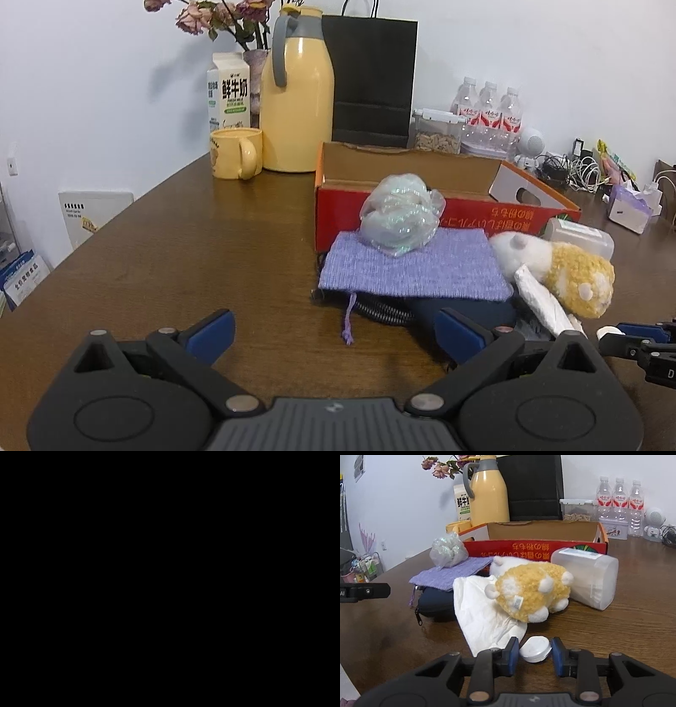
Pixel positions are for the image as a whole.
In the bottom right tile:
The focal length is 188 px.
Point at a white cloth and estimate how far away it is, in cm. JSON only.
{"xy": [482, 612], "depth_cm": 18.7}
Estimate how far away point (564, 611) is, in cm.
23.9
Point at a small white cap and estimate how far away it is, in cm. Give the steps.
Location: (535, 649)
Edges: (526, 661), (546, 637)
Size in pixels = sqrt((546 - 526)^2 + (661 - 637)^2) = 31 px
Real size: about 2.7 cm
Distance = focal length * real size / size in pixels = 188 * 2.7 / 31 = 16.4 cm
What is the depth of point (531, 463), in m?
0.56
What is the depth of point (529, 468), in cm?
57.2
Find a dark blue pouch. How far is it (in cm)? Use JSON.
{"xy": [434, 603], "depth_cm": 20.8}
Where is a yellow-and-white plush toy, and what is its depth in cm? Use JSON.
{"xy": [532, 589], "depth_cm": 16.9}
